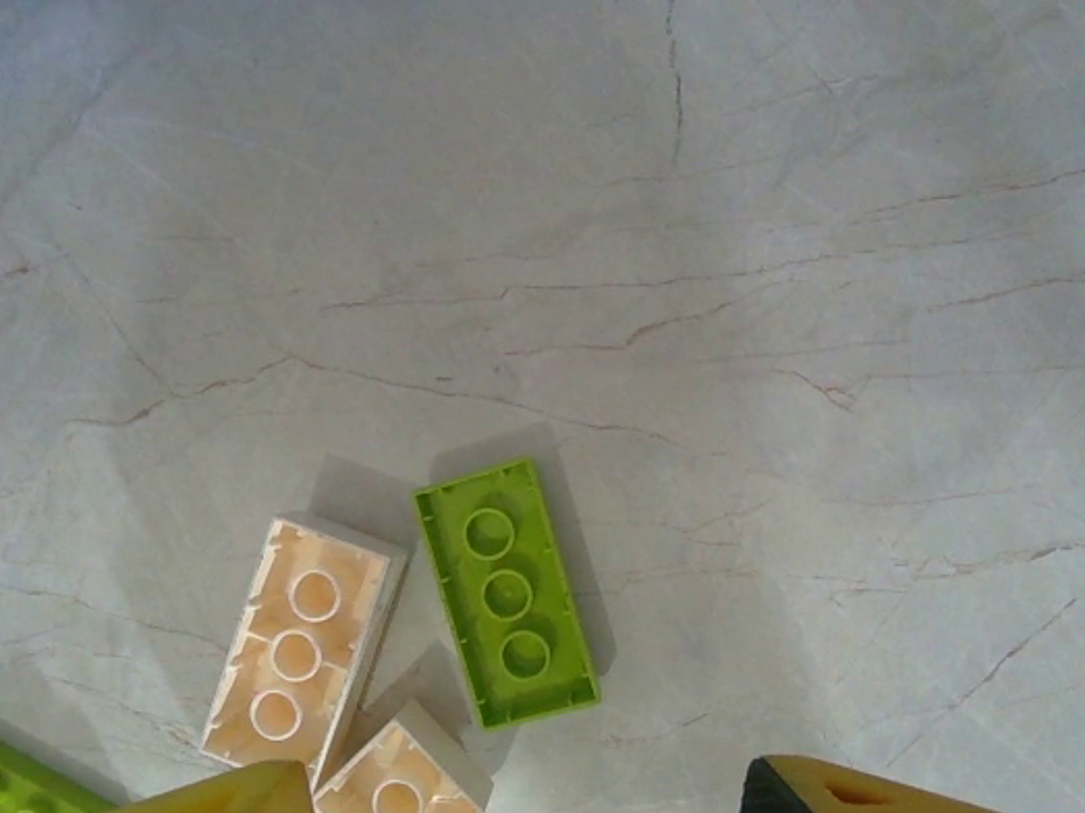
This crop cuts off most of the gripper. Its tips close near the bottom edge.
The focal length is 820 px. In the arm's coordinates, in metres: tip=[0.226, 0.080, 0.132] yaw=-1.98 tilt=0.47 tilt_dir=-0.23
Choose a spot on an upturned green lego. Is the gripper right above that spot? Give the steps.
Upturned green lego: pixel (507, 590)
Where the gripper would land: (567, 636)
Gap right in the picture ≈ -0.015 m
Gap up in the picture ≈ 0.012 m
Picture right, in the arm's axes = (cos(yaw), sin(yaw)) = (cos(-1.98), sin(-1.98)) = (-0.398, -0.917)
Picture up, in the arm's axes = (-sin(yaw), cos(yaw)) = (0.917, -0.398)
Move = gap right × picture right + gap up × picture up = -0.015 × (-0.398, -0.917) + 0.012 × (0.917, -0.398) = (0.017, 0.009) m
Target = tip + move = (0.226, 0.080) + (0.017, 0.009) = (0.243, 0.089) m
Distance to move = √(0.017² + 0.009²) = 0.019 m
Lined up (within 0.02 m)? 0.019 < 0.02, so yes
